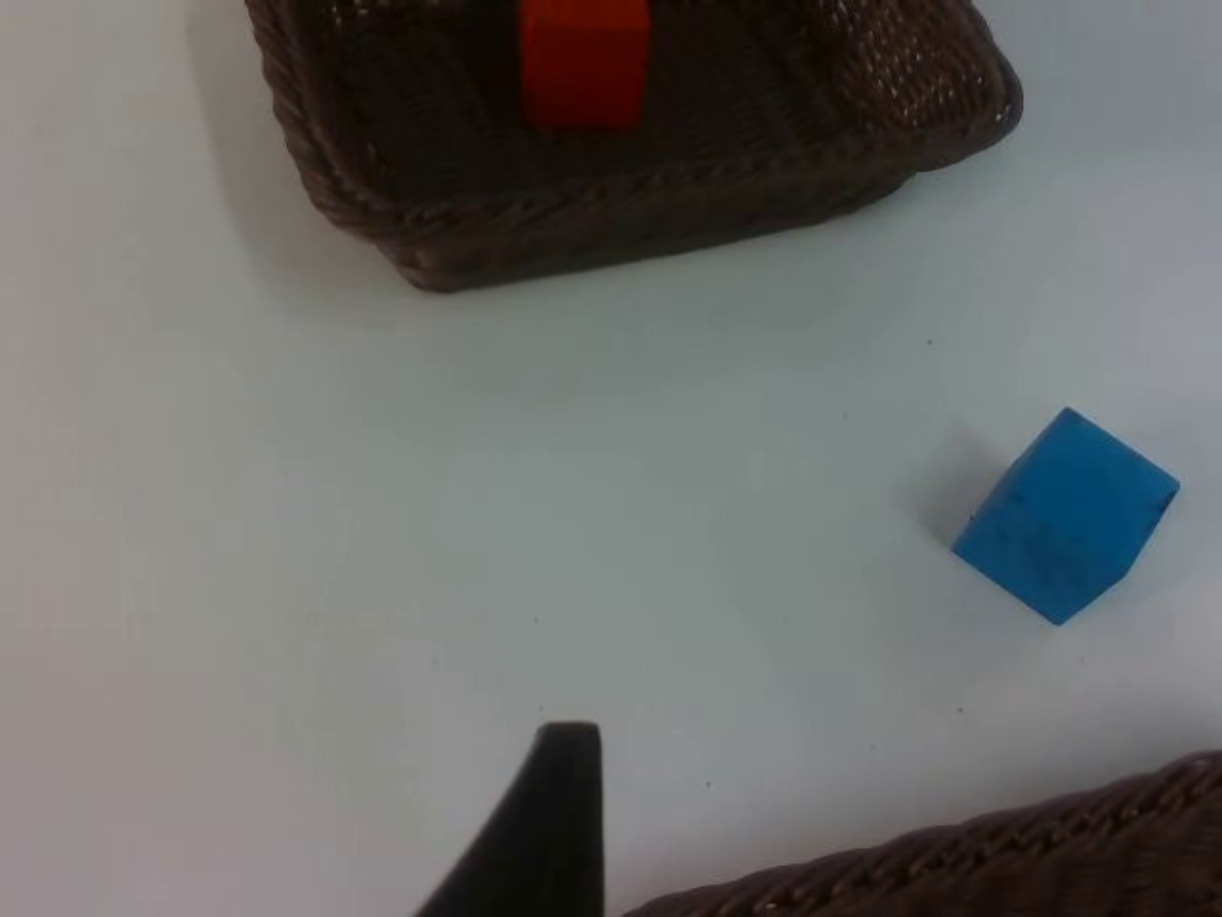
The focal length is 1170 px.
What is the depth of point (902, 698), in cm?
42.1
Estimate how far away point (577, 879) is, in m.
0.085
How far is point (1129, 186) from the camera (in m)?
0.567
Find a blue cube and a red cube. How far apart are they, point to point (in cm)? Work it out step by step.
Blue cube: pixel (1062, 516), depth ≈ 41.2 cm
Red cube: pixel (583, 60), depth ≈ 47.6 cm
Gap across the image ≈ 24.9 cm
Depth gap = 47.6 - 41.2 = 6.4 cm
Total distance = √(gap across the image² + depth gap²) = √(24.9² + 6.4²) = 25.7 cm
